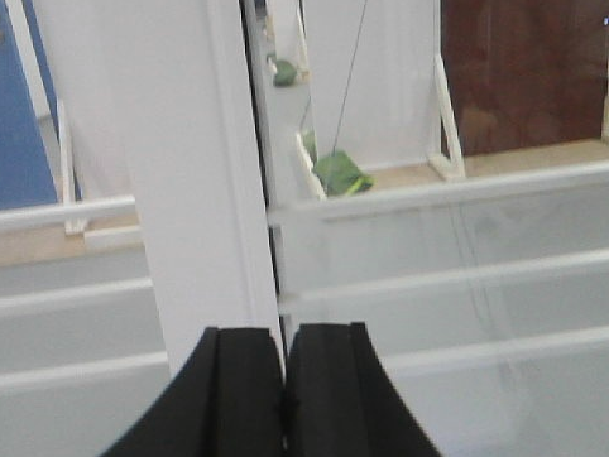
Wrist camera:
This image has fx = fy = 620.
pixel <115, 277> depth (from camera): 0.453 m
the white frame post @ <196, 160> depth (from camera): 0.374 m
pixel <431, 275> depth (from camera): 0.431 m
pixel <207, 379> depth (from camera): 0.096 m
